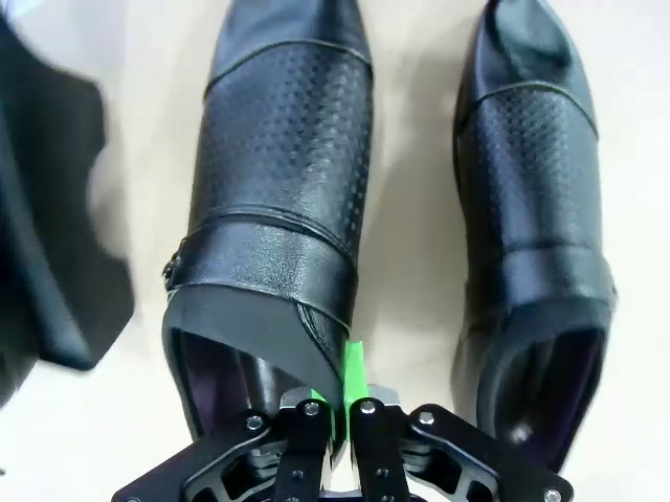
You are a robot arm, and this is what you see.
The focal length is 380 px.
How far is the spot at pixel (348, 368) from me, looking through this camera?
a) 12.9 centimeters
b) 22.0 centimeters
a)
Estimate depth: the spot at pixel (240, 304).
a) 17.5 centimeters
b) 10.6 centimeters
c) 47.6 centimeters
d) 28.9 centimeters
b)
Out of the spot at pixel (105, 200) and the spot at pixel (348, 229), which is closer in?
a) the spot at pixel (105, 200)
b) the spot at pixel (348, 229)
b)
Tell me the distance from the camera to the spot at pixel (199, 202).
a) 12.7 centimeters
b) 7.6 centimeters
a)
